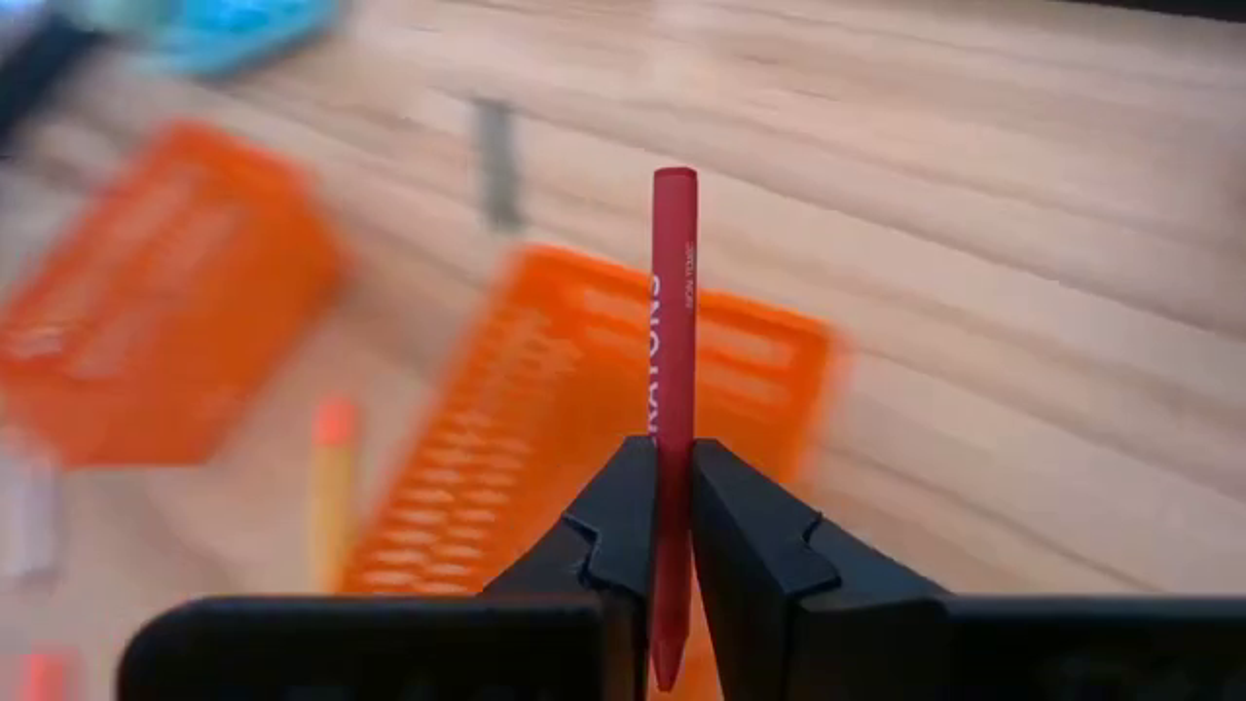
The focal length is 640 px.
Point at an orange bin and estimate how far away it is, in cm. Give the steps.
Location: (222, 308)
Endpoints: (52, 449), (282, 162)
Span in pixels = √((282 − 52)² + (449 − 162)²) = 368 px
Real span ≈ 15.1 cm
Distance from the camera = focal length × real span ÷ span in pixels = 640 × 15.1 ÷ 368 = 26.3 cm
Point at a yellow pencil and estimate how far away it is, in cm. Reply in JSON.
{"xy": [331, 507], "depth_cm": 26.3}
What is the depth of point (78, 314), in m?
0.309
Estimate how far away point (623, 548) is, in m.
0.068
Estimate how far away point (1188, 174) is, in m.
0.226
